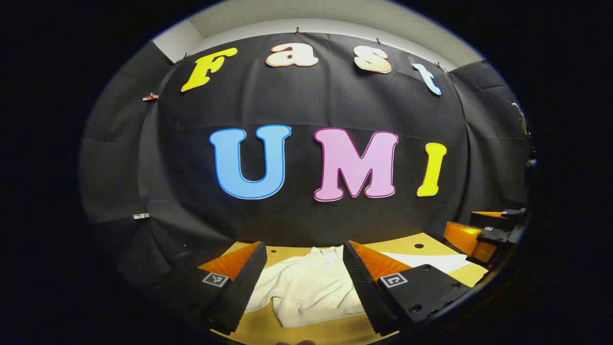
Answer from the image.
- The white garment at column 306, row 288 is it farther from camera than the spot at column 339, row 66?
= nope
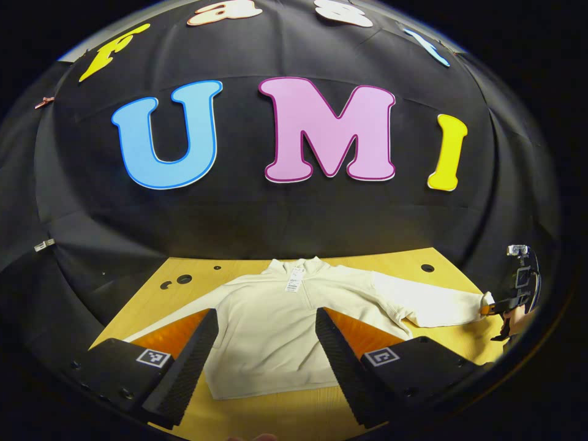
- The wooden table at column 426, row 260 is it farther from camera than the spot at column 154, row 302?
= yep
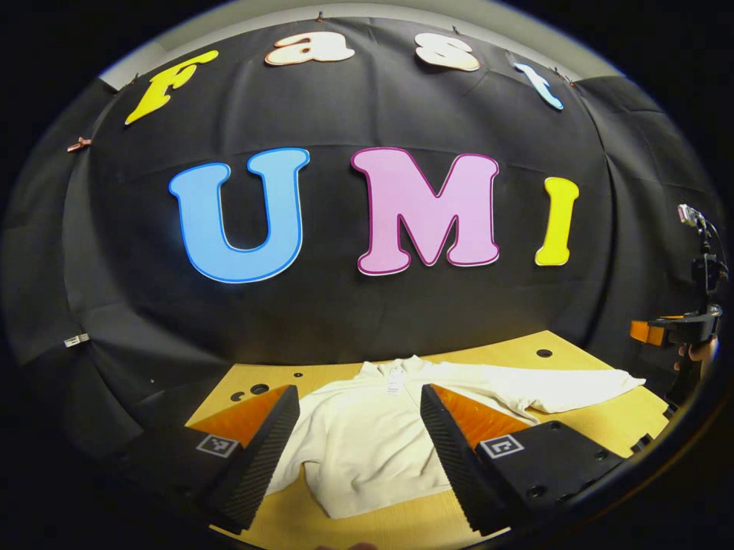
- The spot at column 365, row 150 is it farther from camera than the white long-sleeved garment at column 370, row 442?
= yep
